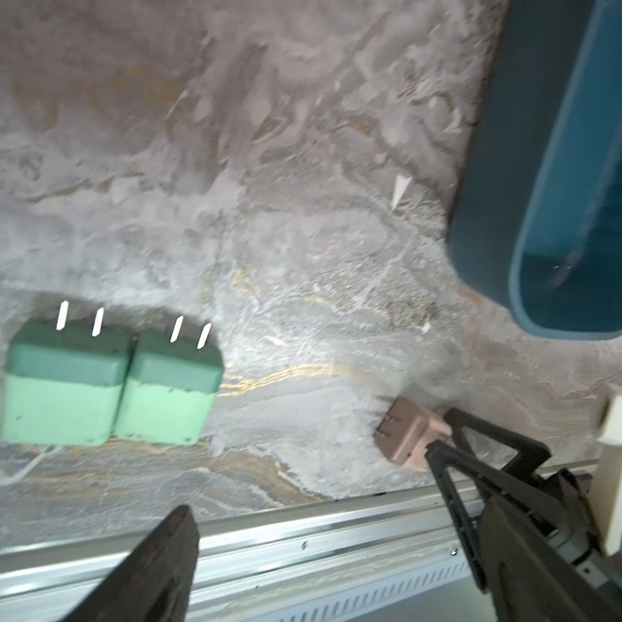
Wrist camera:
the pinkish-tan cube plug offset from gripper (L/R) (cm; positive means right): +5.1
the pinkish-tan cube plug depth (from camera) (cm): 24.8
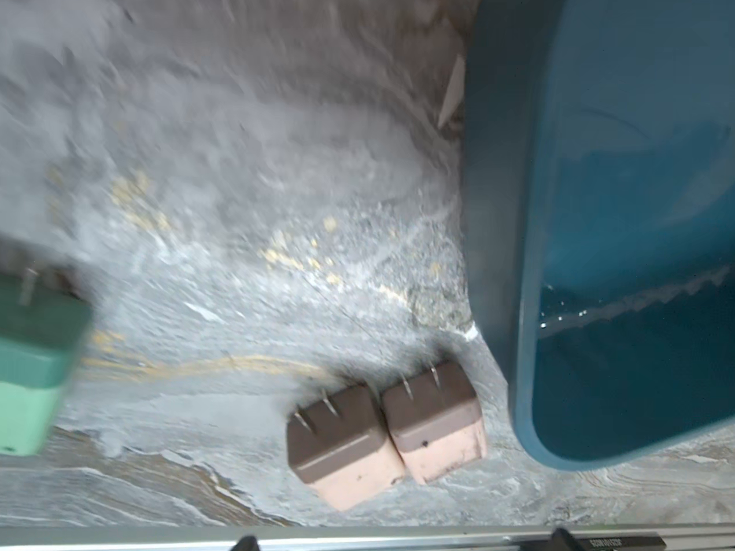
the pinkish-tan cube plug @ [342, 458] offset from gripper (L/R) (cm; use signs: + is right): -2.7
the pinkish-tan cube plug @ [342, 458] depth (from camera) (cm): 16.6
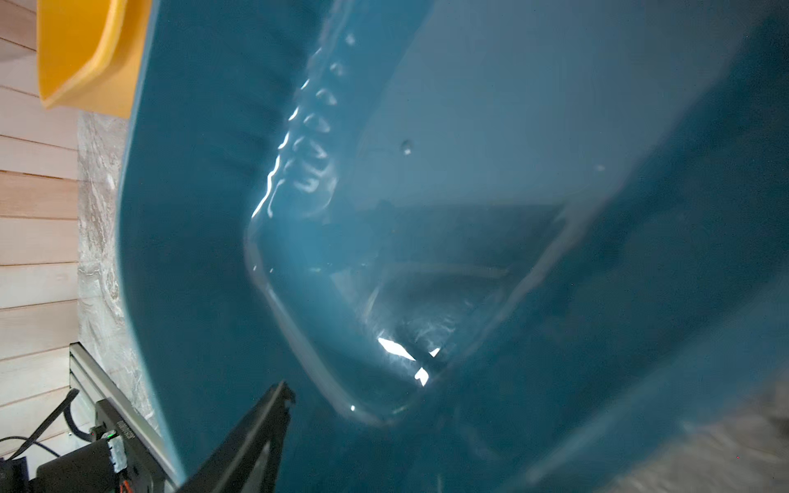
the yellow tray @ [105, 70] offset from gripper (L/R) (cm; count right as positive): -14.7
the yellow tray depth (from camera) (cm): 14.6
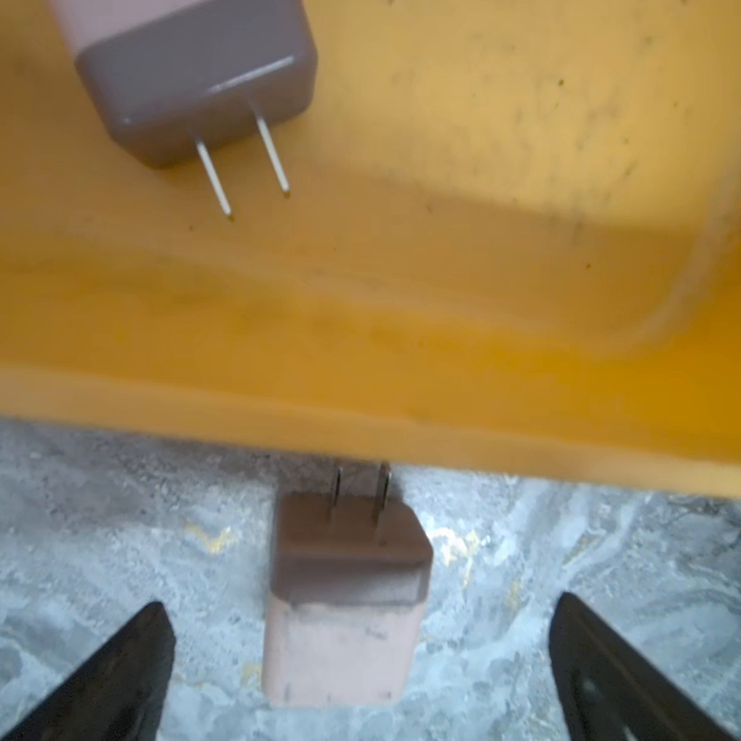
the yellow bin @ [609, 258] offset from gripper (L/R) (cm; count right as positive): +7.0
the yellow bin depth (from camera) (cm): 11.9
